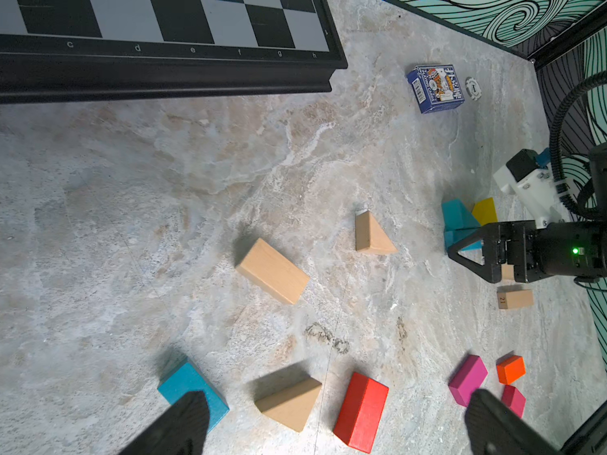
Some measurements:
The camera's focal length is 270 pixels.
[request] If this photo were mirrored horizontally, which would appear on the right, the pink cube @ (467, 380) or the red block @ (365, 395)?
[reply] the red block
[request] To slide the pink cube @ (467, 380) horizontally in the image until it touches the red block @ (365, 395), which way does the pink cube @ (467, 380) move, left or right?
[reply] left
